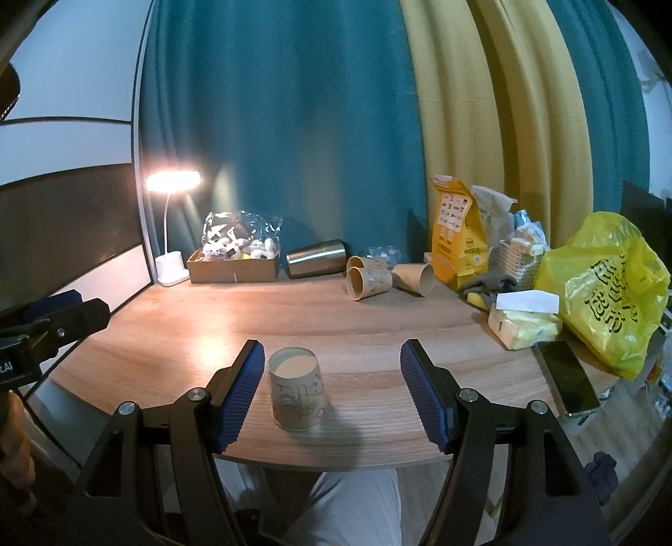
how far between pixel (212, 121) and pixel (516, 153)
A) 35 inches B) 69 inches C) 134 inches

A)

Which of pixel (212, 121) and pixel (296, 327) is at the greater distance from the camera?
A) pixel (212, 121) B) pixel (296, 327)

A)

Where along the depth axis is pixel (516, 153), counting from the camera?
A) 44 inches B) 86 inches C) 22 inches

C)

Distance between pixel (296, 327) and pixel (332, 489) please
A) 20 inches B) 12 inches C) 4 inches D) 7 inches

B)

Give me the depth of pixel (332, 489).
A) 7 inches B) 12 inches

B)

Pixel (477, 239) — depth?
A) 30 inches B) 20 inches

B)

